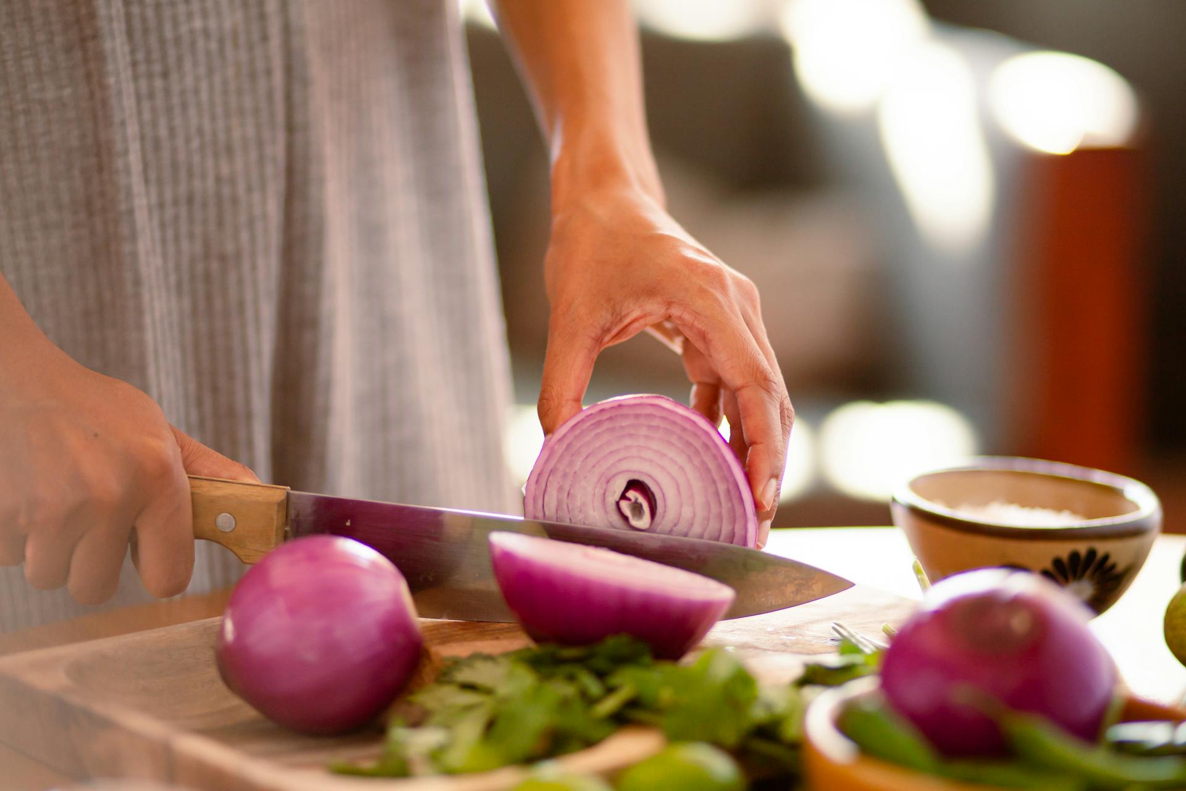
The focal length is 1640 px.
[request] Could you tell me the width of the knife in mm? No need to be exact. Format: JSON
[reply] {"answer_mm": 43}
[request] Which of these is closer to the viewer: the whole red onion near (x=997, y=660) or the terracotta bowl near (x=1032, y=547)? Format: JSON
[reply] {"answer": "whole red onion"}
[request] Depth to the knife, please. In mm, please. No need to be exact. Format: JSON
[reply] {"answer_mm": 668}
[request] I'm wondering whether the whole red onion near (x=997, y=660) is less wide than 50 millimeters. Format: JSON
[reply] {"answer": false}
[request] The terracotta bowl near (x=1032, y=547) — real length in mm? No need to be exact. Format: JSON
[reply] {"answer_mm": 109}
